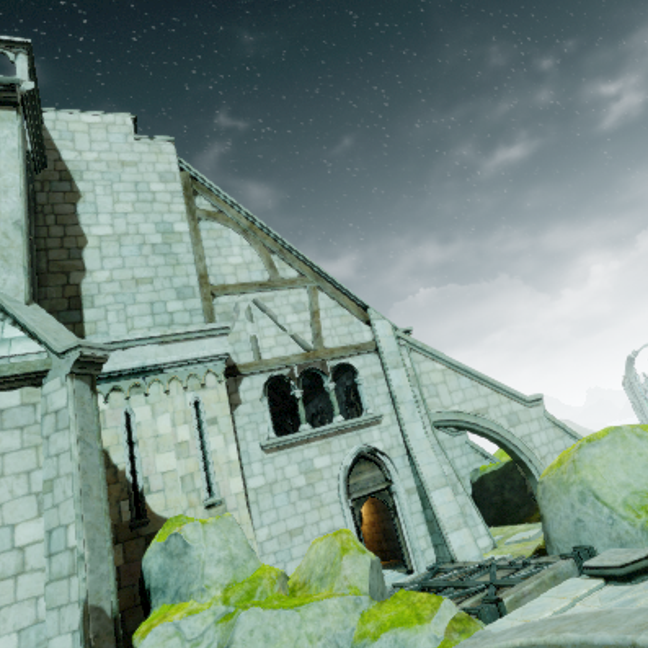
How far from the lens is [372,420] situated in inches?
594

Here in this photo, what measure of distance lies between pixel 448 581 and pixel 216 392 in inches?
264

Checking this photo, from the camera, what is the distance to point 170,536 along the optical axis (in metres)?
9.79

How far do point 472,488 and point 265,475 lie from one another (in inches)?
407

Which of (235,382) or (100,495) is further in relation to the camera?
(235,382)

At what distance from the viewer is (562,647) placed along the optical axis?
5.06 metres

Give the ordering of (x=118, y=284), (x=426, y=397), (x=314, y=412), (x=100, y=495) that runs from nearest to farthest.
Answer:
1. (x=100, y=495)
2. (x=118, y=284)
3. (x=426, y=397)
4. (x=314, y=412)

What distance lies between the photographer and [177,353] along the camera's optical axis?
1305cm

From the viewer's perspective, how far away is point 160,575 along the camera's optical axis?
9.81 m

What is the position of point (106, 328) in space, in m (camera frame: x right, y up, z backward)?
(-5.00, -0.03, -13.38)

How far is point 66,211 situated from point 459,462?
16083 mm

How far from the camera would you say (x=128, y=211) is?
14596 millimetres

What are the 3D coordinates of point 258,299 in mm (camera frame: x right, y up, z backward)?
(-1760, 770, -15506)

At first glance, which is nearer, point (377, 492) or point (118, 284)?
point (118, 284)

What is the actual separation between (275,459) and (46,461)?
619 centimetres

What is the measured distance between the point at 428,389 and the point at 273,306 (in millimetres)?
5316

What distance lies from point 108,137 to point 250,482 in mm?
10142

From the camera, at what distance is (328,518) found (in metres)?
13.9

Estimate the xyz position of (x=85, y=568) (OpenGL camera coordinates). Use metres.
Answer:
(-3.18, -3.31, -8.22)

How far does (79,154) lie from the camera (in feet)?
48.4

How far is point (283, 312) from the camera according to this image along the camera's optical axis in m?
15.6

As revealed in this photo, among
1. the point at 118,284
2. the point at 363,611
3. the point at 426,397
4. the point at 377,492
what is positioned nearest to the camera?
the point at 363,611

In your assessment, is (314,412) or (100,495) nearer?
(100,495)
